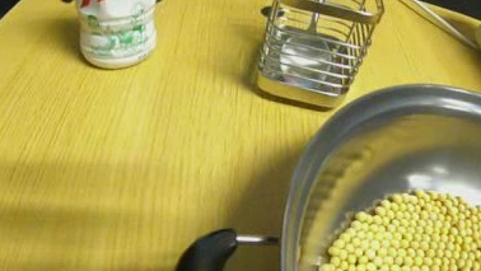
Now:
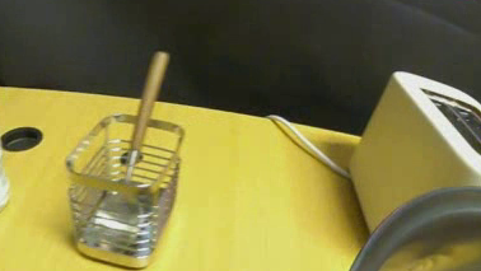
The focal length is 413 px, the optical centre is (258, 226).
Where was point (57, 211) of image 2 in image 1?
[220, 55]
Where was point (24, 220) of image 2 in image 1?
[182, 65]
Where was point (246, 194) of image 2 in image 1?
[397, 56]
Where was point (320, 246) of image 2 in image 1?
hidden
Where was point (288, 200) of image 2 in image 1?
[434, 66]
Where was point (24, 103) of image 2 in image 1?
out of view
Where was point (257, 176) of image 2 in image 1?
[401, 42]
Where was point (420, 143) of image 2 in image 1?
out of view
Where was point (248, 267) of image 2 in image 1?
hidden
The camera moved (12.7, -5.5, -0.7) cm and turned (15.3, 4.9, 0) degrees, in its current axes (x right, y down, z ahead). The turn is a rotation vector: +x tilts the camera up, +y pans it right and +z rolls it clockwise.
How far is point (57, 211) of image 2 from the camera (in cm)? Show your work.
In image 1: (220, 55)
Lens distortion: too large to triangulate
Estimated depth ≈ 35.8 cm
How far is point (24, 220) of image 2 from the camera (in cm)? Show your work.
In image 1: (182, 65)
Lens distortion: too large to triangulate
Estimated depth ≈ 33.8 cm
